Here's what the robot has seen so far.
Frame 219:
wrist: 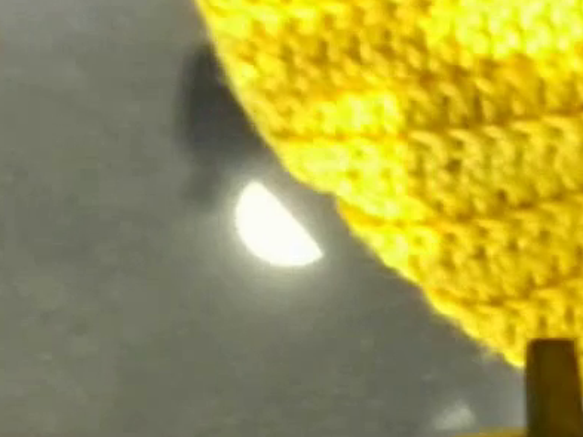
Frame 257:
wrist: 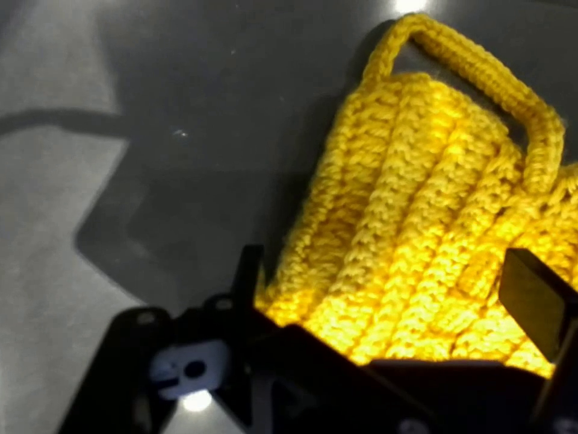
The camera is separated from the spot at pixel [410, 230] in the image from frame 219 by 7.3 inches.
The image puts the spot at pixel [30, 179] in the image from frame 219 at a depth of 10.8 inches.
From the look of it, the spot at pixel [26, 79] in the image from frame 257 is 6.6 inches from the camera.
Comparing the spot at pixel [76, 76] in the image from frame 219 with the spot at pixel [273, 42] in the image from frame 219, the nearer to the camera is the spot at pixel [273, 42] in the image from frame 219.
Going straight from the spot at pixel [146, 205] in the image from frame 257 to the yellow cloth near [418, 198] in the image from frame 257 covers 4.5 inches.
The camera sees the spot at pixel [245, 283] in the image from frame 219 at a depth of 11.2 inches.
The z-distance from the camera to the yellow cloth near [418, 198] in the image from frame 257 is 7.1 inches.
